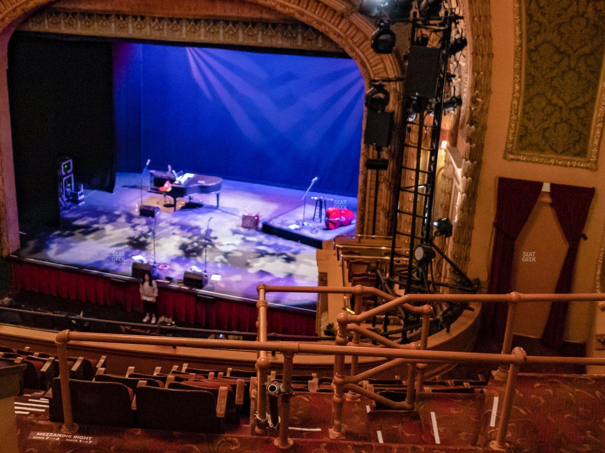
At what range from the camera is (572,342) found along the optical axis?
25.7ft

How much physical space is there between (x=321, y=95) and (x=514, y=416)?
12.2m

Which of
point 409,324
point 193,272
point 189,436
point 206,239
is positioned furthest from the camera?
point 206,239

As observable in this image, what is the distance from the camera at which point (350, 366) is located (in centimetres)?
545

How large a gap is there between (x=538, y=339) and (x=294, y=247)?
20.0 ft

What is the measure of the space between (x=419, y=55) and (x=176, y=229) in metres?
7.96

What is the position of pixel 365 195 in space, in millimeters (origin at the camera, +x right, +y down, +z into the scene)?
(929, -468, 11348)

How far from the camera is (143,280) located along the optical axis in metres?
11.5

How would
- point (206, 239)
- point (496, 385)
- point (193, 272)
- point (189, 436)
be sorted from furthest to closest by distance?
point (206, 239) → point (193, 272) → point (496, 385) → point (189, 436)

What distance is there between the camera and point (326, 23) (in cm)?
1071

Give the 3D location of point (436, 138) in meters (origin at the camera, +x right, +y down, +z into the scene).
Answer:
(1.28, -0.85, 7.33)

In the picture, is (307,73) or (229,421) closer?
(229,421)

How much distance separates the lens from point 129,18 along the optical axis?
472 inches

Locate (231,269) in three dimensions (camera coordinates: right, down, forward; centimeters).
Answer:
(-119, 72, 1236)

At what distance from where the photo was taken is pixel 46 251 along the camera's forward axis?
13168 millimetres

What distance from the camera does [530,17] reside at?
7.06 metres

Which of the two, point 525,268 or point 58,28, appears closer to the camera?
point 525,268

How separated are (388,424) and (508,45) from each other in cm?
435

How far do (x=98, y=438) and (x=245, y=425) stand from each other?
76cm

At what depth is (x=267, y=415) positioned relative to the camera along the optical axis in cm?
374

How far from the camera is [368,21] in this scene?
34.3 feet

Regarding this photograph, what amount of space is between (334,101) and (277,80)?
52.8 inches

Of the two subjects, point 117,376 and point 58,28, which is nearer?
point 117,376
